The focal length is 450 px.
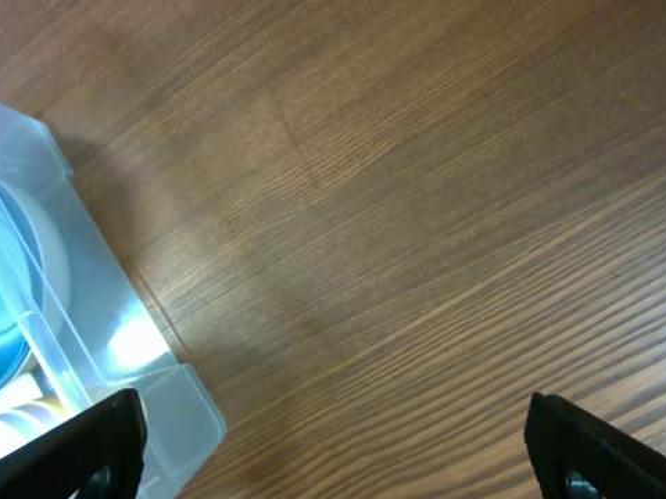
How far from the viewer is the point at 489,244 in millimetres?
324

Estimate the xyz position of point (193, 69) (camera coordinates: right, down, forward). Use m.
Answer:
(-0.118, -0.153, 0.385)

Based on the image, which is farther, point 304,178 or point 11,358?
point 11,358

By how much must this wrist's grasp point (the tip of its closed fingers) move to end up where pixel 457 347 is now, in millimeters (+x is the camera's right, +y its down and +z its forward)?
(90, 38, 236)

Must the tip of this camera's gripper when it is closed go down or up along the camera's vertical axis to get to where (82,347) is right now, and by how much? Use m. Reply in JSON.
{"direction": "down", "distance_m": 0.028}

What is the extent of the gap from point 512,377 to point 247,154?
0.880ft

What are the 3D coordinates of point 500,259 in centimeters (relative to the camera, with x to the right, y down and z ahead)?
(12.2, 0.8, 32.3)

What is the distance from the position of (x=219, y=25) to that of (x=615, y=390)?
41.5 cm

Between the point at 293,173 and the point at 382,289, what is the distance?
11.6 centimetres

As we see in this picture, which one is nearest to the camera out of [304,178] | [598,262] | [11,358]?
[598,262]

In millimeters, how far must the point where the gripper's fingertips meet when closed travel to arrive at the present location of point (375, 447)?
280

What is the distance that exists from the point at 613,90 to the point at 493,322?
0.18 metres

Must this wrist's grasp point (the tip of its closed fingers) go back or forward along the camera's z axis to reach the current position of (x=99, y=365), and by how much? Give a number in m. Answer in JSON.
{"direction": "forward", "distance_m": 0.201}

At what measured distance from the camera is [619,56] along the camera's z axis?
0.992ft

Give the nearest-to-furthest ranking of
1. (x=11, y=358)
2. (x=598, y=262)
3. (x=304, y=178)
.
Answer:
(x=598, y=262) < (x=304, y=178) < (x=11, y=358)

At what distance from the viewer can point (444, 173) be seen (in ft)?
1.09

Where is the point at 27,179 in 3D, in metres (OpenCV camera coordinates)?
(-0.238, -0.055, 0.356)

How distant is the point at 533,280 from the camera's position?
31.7 cm

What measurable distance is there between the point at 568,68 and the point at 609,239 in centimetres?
12.4

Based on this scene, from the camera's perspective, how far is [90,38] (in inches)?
16.21

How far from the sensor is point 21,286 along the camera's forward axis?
0.27m

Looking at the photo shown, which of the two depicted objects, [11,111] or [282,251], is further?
[11,111]

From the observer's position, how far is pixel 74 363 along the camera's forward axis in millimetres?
272

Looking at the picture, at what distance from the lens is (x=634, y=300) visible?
0.987ft

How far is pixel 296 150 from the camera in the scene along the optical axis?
36.2cm

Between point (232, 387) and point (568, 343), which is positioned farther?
point (232, 387)

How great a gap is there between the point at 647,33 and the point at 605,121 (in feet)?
0.21
